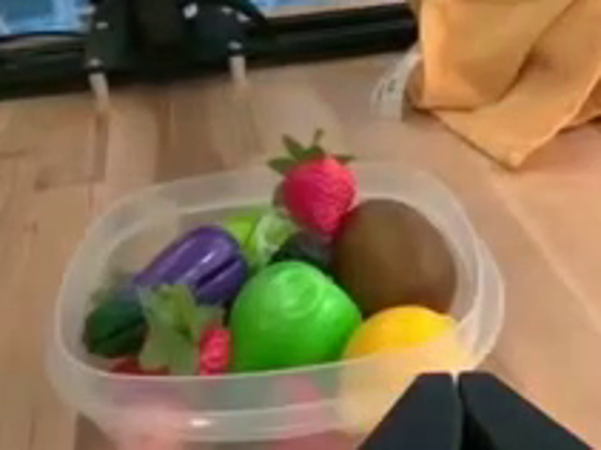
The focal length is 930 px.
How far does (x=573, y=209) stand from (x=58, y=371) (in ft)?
0.94

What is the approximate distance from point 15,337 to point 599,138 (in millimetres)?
357

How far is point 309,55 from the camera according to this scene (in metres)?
0.76

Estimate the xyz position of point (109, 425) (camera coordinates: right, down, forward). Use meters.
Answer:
(-0.065, 0.069, 0.322)

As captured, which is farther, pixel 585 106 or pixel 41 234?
pixel 585 106

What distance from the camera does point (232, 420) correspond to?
1.034ft

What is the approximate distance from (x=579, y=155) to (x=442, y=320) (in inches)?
9.86

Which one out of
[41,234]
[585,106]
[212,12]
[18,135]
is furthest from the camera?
[212,12]

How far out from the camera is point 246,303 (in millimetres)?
352

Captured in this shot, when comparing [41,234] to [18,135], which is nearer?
[41,234]

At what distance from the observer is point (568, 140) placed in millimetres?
562

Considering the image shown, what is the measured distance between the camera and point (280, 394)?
312mm

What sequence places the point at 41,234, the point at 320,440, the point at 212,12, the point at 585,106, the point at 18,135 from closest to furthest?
the point at 320,440
the point at 41,234
the point at 585,106
the point at 18,135
the point at 212,12

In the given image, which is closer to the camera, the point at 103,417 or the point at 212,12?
the point at 103,417

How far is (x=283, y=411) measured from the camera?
0.31m

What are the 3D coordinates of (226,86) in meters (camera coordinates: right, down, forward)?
(-0.054, -0.104, 0.709)

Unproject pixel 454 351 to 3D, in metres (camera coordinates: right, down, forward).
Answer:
(0.055, 0.045, 0.324)

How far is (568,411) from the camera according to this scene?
0.34m

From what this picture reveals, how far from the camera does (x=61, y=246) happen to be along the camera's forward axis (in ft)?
1.65

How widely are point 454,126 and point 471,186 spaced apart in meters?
0.08

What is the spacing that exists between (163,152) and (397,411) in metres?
0.53

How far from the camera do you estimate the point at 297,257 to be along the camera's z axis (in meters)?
0.38

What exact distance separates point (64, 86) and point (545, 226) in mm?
421
